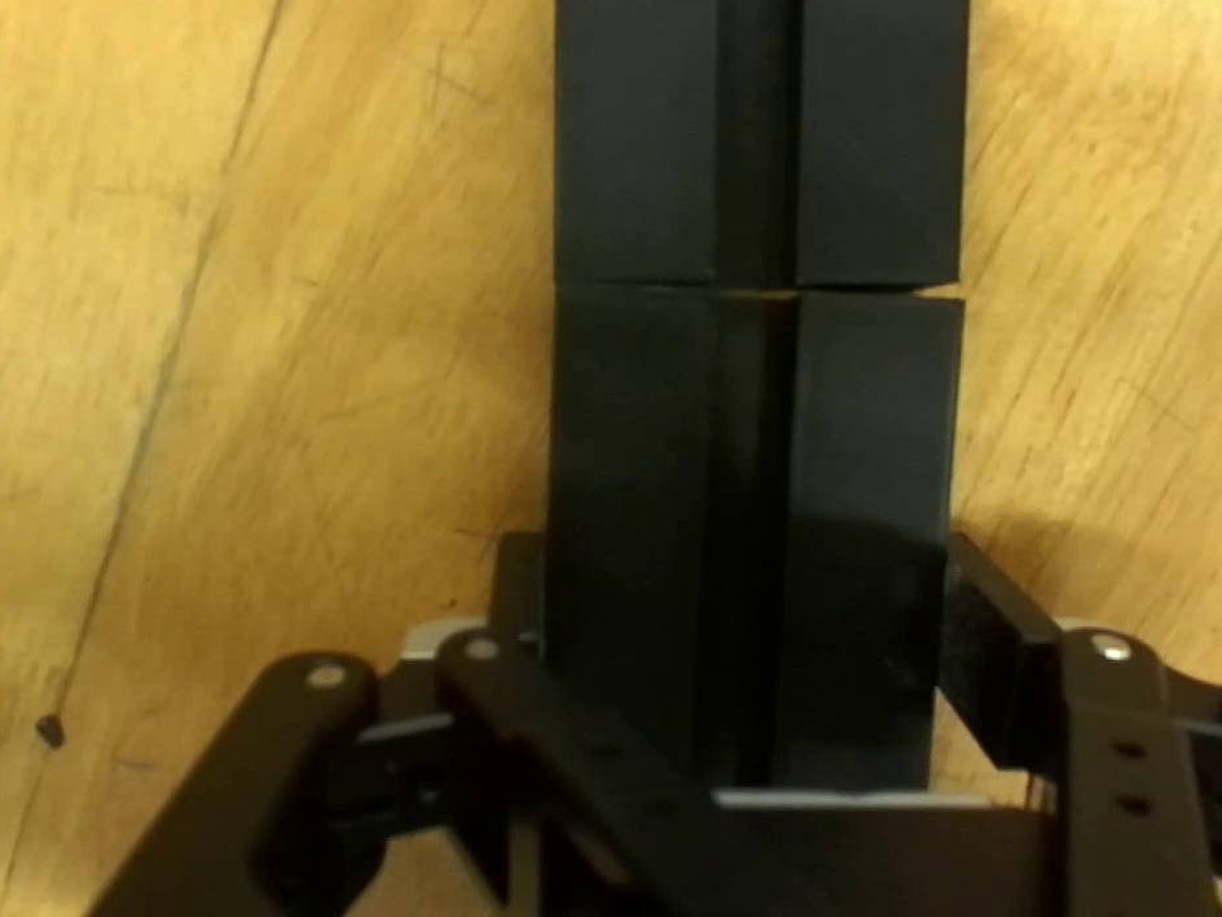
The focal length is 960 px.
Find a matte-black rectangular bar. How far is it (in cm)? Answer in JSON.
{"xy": [881, 154], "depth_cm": 14.9}
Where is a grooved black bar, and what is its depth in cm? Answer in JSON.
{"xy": [636, 16], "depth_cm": 14.7}
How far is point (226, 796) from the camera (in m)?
0.09
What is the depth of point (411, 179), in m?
0.17
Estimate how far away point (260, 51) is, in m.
0.16
